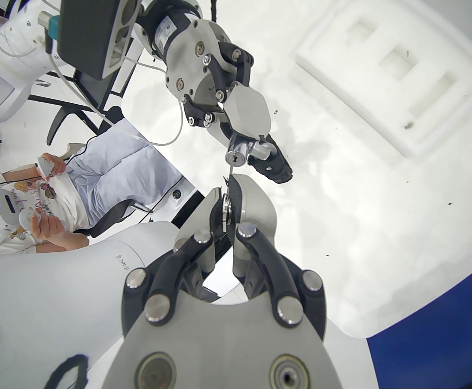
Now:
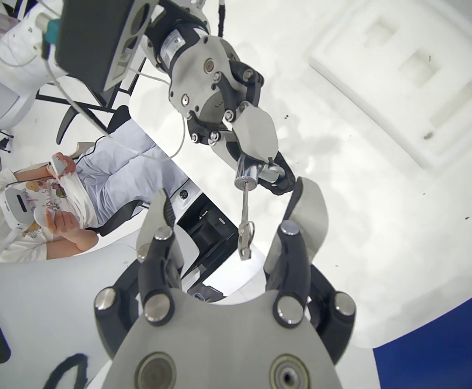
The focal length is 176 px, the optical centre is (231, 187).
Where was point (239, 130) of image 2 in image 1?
[229, 109]
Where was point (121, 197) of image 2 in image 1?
[112, 197]
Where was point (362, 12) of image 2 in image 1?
[344, 12]
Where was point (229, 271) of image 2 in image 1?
[223, 271]
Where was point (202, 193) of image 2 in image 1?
[196, 192]
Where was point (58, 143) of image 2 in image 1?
[48, 144]
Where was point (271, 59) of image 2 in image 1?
[261, 57]
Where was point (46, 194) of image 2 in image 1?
[35, 194]
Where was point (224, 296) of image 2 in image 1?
[219, 296]
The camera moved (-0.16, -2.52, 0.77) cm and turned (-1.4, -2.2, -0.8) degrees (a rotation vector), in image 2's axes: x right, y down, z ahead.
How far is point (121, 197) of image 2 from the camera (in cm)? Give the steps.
Same point in image 1: (112, 197)
Lens distortion: small
With the camera's turn undone = (112, 197) rotated by (1.4, 2.2, 0.8) degrees = (122, 191)
Shift in y = 191 - 197 = -6 px, too small to triangulate
Depth by eye ≈ 72.0 cm
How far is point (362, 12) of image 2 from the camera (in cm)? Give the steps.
Same point in image 1: (344, 12)
Lens distortion: too large to triangulate
Depth by eye ≈ 27.3 cm
